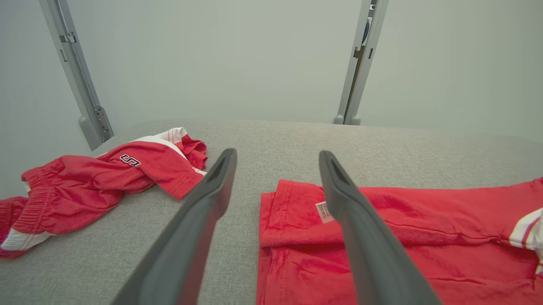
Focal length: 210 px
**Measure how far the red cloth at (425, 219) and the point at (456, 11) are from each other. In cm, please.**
~82.5 centimeters

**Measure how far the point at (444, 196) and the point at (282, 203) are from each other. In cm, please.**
~21.6 centimeters

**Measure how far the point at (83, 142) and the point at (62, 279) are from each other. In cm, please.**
~71.2 centimeters

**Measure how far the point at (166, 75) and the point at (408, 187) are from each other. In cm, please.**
~82.1 centimeters

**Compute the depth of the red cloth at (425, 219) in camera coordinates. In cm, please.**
Roughly 21.7 centimeters.

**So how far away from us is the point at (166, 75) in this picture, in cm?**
Approximately 76.5 centimeters.

